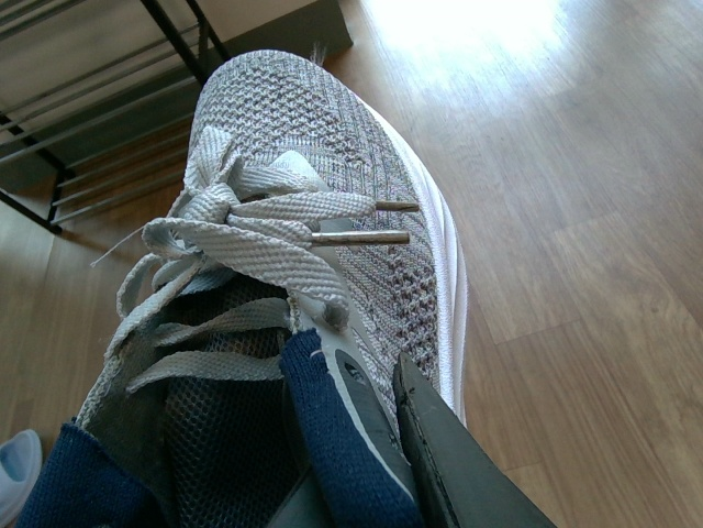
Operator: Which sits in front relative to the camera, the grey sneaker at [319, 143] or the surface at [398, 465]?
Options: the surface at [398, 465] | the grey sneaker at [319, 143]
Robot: the surface at [398, 465]
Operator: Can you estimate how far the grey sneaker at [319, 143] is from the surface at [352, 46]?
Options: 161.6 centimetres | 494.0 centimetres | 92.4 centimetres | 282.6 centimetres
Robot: 92.4 centimetres
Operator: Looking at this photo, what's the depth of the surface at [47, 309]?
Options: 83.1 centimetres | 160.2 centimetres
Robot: 83.1 centimetres
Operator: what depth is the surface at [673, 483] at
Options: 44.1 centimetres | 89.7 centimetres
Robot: 44.1 centimetres
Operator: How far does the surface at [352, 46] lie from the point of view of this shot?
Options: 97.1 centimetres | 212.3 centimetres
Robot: 97.1 centimetres
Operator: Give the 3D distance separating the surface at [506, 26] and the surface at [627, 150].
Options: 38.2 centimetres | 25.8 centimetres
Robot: 38.2 centimetres
